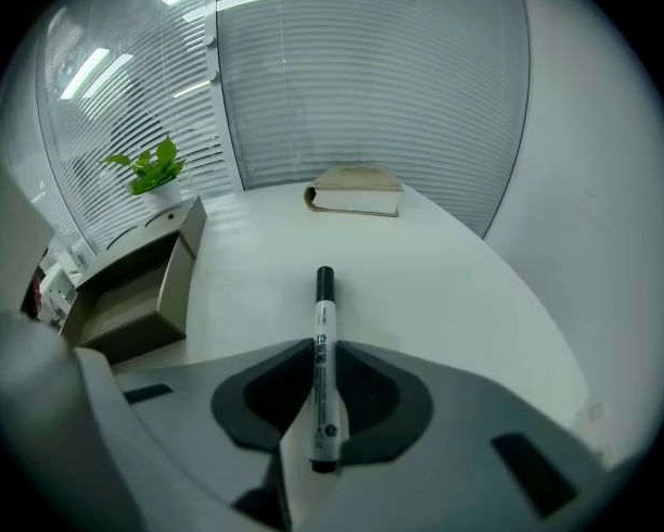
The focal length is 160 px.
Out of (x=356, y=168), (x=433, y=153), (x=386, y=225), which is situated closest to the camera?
(x=386, y=225)

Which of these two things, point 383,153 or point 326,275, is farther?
point 383,153

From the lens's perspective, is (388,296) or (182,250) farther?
(182,250)

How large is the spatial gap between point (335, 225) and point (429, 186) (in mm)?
475

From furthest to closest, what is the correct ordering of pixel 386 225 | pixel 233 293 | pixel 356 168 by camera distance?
pixel 356 168, pixel 386 225, pixel 233 293

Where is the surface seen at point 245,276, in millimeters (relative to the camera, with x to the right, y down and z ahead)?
(-93, 11, 165)

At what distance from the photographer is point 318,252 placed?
0.624 feet

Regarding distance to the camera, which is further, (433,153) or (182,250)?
(433,153)

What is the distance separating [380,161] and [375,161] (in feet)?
0.05

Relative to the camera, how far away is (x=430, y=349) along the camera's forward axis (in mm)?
104

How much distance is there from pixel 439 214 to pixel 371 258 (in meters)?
0.20

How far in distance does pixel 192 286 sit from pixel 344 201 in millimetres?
246

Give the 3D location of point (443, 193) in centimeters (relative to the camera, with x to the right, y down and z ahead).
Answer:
(41.6, -26.8, 51.1)

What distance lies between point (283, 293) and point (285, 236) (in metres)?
0.10

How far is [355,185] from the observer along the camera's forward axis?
0.814ft

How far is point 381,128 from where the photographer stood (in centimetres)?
36.2

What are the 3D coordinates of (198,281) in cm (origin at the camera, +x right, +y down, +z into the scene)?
(-15.8, 1.9, 16.2)

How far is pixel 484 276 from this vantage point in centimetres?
15.0

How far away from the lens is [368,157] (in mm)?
419

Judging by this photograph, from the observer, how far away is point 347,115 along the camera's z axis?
0.34 meters

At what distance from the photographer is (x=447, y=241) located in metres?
0.20

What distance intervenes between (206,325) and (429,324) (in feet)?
0.62

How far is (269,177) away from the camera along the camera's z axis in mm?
427
